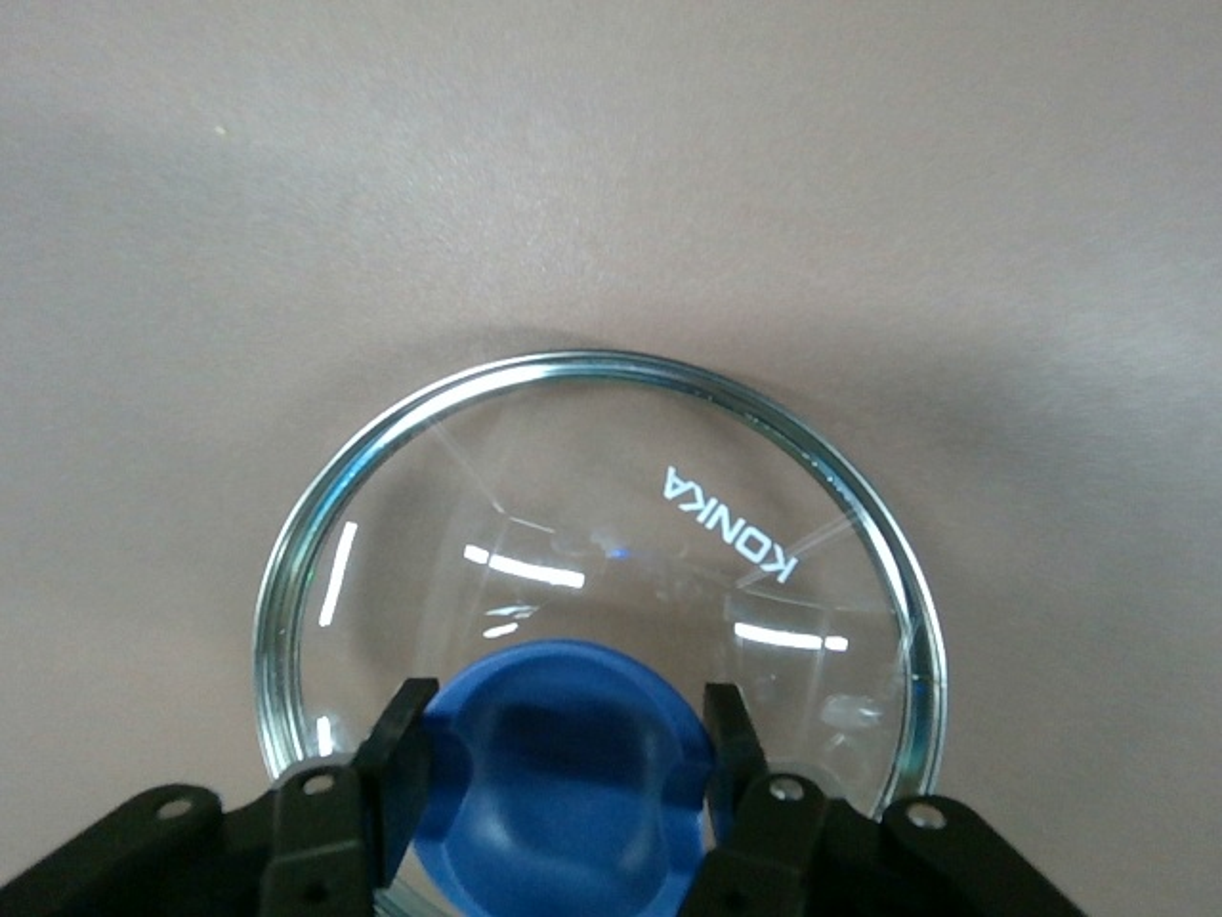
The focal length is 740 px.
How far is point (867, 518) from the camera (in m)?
0.178
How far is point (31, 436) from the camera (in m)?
0.229
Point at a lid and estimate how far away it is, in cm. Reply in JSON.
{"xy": [631, 505], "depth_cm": 19.9}
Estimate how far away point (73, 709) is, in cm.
25.1
